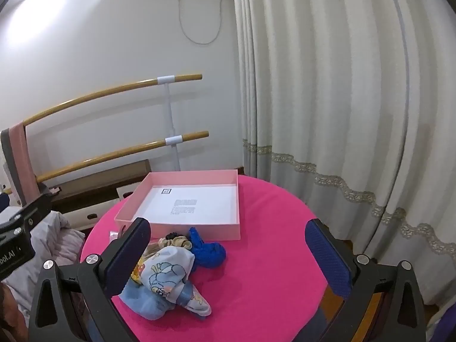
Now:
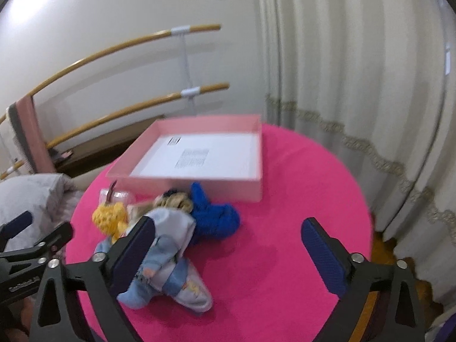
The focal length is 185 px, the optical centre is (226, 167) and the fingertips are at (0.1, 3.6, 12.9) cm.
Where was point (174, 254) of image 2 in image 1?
[183, 276]
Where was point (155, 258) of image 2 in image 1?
[171, 279]
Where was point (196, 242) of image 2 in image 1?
[195, 270]
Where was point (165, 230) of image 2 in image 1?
[176, 261]
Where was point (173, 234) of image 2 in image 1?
[181, 264]
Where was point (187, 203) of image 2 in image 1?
[187, 243]
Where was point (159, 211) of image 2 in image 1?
[169, 248]
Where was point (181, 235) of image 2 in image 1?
[186, 264]
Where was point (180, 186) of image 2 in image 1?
[179, 230]
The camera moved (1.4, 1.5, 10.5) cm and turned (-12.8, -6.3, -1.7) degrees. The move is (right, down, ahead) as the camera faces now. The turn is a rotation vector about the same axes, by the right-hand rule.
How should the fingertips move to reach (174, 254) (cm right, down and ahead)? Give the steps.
In image 1: (183, 276)
Lens distortion: too large to triangulate
Estimated depth ≈ 17.9 cm
Right of the camera ≈ -5.7 cm
Down from the camera ≈ 9.4 cm
From the fingertips = (right, down, depth) - fingertips = (-5.7, 9.4, 17.9) - (0.1, 3.6, 12.9) = (-5.8, 5.8, 5.0) cm
Between the fingers? no
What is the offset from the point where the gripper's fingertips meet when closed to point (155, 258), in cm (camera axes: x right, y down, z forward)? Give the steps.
In image 1: (171, 279)
Lens distortion: large, but it mostly cancels out here
Corrected for the turn = (171, 279) rotated by (12.8, 6.3, 1.7) degrees = (194, 225)
Parallax in x = 194 - 155 = 39 px
Pixels from centre = 194 - 226 = -32 px
Depth = (focal length * move right - pixels from centre * move ahead) / parallax = (185 * 1.4 - (-32) * 10.5) / 39 = (259 - (-336)) / 39 = 595 / 39 = 15.3 cm
Right of the camera ≈ -6.8 cm
Down from the camera ≈ 8.8 cm
From the fingertips = (right, down, depth) - fingertips = (-6.8, 8.8, 15.3) - (0.1, 3.6, 12.9) = (-6.9, 5.2, 2.4) cm
Between the fingers? no
